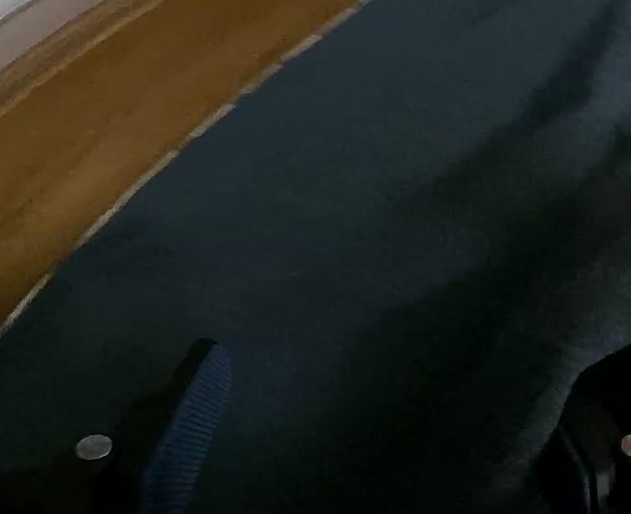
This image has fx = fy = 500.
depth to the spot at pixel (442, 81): 23.5 centimeters
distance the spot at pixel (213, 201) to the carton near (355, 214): not found
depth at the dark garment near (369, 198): 19.3 centimeters
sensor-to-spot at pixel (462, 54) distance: 24.8 centimeters
